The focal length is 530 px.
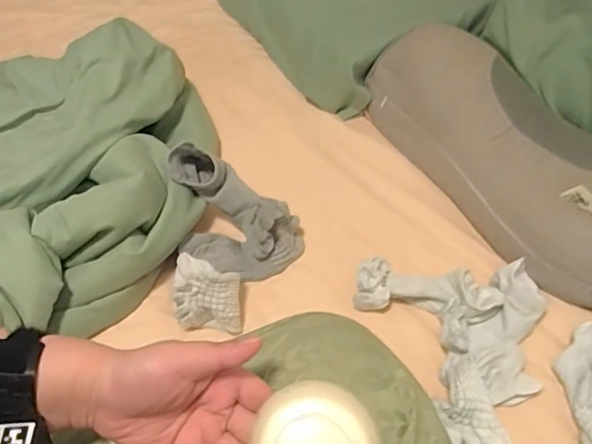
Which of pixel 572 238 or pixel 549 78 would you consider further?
pixel 549 78

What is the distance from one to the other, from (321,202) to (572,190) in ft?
0.997

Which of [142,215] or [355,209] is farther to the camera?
[355,209]

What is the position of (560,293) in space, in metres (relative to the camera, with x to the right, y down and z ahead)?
(0.288, 0.080, 0.626)

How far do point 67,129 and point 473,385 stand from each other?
57.1 cm

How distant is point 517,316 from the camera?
0.597 metres

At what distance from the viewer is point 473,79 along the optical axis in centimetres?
71.9

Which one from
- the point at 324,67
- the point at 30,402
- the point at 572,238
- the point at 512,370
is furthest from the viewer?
the point at 324,67

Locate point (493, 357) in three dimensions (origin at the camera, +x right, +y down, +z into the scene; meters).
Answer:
(0.197, 0.140, 0.564)

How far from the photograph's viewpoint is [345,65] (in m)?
0.831

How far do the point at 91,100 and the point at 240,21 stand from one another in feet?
1.540

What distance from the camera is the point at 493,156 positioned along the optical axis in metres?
0.716

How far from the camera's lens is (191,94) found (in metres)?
0.842

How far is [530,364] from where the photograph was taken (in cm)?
59.4

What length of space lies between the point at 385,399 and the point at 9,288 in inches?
15.49

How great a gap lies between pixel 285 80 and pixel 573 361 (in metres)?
0.607

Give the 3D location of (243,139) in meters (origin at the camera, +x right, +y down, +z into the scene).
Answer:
(-0.089, -0.133, 0.853)

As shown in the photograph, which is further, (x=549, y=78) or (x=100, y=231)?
(x=549, y=78)

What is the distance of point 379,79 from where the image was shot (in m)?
0.821

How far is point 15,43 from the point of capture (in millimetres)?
1042

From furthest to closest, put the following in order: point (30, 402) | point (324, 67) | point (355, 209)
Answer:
point (324, 67) > point (355, 209) > point (30, 402)

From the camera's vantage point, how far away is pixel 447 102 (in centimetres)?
74.7

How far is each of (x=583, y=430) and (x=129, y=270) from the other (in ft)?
1.593
